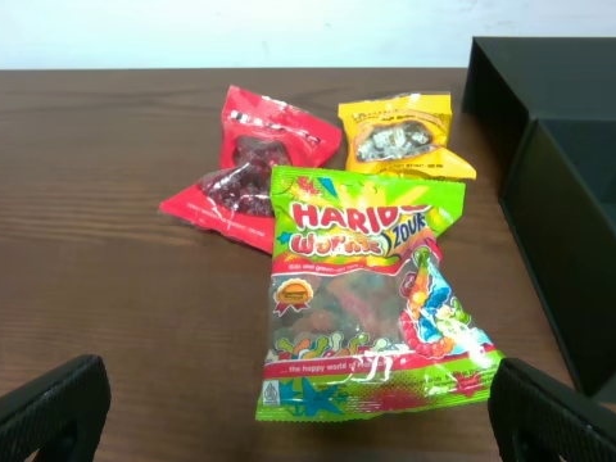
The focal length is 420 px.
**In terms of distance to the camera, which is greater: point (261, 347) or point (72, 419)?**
Point (261, 347).

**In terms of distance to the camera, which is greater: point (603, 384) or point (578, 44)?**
Point (578, 44).

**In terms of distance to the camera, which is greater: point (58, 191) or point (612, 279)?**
Point (58, 191).

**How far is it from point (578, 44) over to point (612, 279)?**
31.1 cm.

